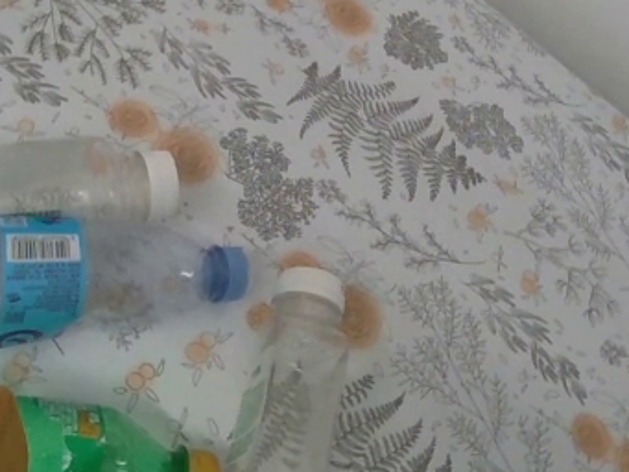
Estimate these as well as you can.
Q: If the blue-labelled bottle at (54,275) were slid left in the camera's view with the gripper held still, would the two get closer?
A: No
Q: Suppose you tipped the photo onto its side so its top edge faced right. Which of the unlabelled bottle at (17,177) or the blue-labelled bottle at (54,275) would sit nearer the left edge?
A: The blue-labelled bottle
